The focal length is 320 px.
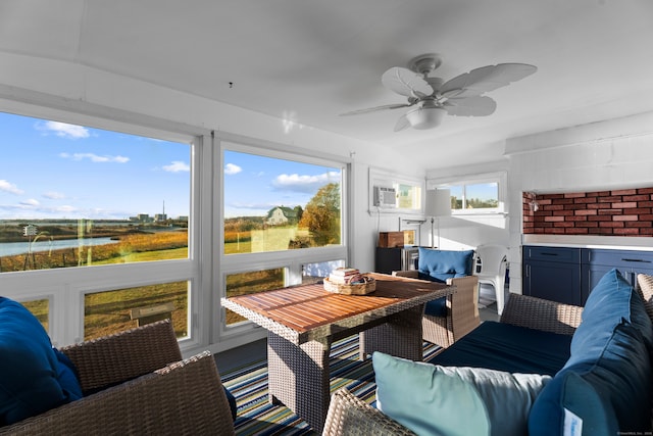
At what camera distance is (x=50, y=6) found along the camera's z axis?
1663 millimetres

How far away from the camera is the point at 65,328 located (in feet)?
7.54

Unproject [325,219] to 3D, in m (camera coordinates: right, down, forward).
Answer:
(-0.01, 0.01, 4.15)

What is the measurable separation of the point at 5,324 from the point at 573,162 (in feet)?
16.1

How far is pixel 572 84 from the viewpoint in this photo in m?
2.72

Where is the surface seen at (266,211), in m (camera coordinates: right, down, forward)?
(-0.65, -0.07, 3.55)

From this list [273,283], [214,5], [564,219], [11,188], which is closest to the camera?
[214,5]

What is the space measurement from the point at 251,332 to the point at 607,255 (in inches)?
153

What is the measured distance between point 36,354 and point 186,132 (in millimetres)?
2281

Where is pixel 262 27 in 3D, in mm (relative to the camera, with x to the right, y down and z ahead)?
(-374, -1118, 1903)

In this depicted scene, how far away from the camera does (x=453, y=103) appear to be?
2285mm

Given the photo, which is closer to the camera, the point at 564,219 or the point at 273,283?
the point at 273,283

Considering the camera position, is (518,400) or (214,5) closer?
(518,400)

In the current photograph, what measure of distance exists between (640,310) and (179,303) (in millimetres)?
3016

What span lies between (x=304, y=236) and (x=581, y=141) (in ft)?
11.1

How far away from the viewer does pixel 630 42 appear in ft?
6.82

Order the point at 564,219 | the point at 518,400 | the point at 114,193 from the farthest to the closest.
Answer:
the point at 564,219
the point at 114,193
the point at 518,400

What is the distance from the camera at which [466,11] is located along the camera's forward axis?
176cm

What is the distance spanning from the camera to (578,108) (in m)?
3.31

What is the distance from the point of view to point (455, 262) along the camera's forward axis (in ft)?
10.5

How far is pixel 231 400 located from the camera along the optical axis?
1388 millimetres

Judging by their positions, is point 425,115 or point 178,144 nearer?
point 425,115

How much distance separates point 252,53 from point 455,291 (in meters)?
2.23
